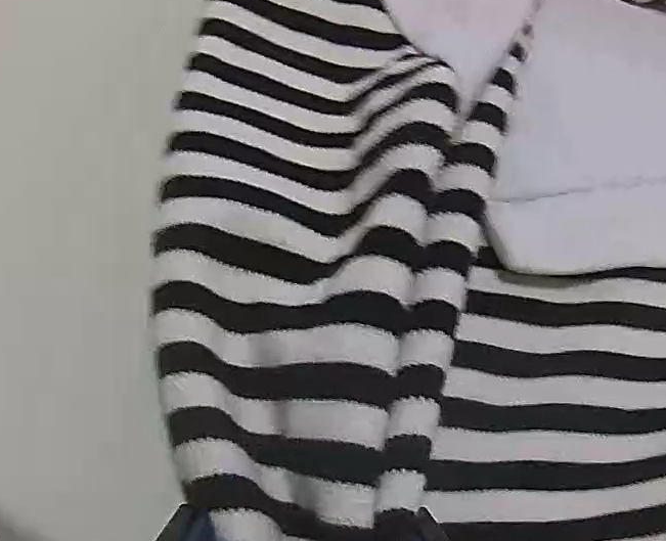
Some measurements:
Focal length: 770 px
Need depth of the spot at (557, 275) from the camera.
A: 24.1 in
B: 13.8 in
C: 4.6 in
D: 7.9 in
=> D
Report the point-to-point distance between the spot at (223, 284) and the spot at (579, 85).
A: 2.6 in
B: 5.2 in
=> B
What is the distance between the spot at (190, 6) and the spot at (214, 52), measured point to point? Give it in inches.
=> 1.2 in
